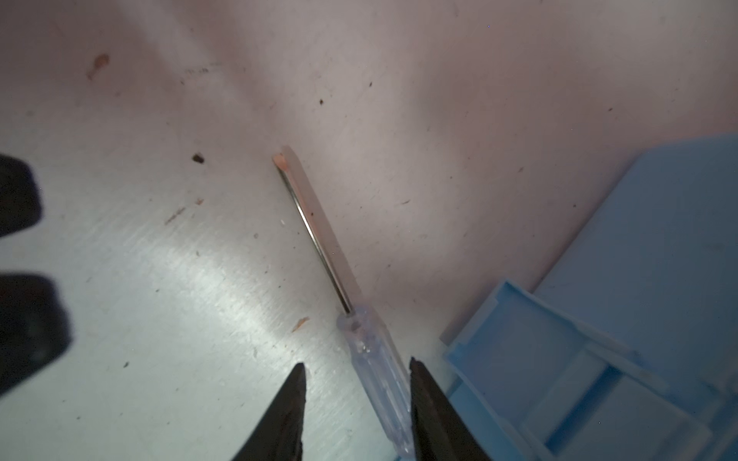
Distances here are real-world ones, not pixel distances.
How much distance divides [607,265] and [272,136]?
14.9cm

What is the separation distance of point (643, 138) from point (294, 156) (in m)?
0.172

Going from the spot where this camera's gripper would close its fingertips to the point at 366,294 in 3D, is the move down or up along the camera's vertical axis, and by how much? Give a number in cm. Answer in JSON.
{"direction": "up", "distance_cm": 2.2}

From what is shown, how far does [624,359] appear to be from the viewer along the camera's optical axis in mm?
80

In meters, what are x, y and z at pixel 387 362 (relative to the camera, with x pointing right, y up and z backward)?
(0.016, -0.061, -0.126)

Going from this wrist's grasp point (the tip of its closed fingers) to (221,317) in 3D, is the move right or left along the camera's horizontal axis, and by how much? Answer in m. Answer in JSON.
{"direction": "left", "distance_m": 0.058}

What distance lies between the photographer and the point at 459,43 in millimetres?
111

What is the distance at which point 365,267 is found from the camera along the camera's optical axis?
0.395 feet

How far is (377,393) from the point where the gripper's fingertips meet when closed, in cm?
4.3

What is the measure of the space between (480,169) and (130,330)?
16.9 cm

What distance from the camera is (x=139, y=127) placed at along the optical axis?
100 mm

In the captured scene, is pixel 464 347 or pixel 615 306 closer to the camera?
pixel 615 306

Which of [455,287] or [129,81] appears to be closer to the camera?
[129,81]

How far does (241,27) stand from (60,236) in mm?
105

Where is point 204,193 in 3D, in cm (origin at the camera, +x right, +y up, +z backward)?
(-6.1, 1.4, -10.6)

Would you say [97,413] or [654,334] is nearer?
[654,334]

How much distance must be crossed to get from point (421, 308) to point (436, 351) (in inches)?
0.95

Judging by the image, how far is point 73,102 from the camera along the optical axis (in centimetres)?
9.6

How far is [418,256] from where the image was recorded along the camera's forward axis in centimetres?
12.3

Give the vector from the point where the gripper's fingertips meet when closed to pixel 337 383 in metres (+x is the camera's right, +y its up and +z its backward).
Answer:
(-0.007, -0.021, -0.033)

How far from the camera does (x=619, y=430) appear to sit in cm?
7.2

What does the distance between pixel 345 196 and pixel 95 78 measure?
102mm

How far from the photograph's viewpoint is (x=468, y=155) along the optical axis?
11.9 centimetres

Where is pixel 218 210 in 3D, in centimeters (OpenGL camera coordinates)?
(-5.7, 0.7, -10.8)

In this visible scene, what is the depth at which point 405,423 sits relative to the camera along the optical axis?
12.6cm
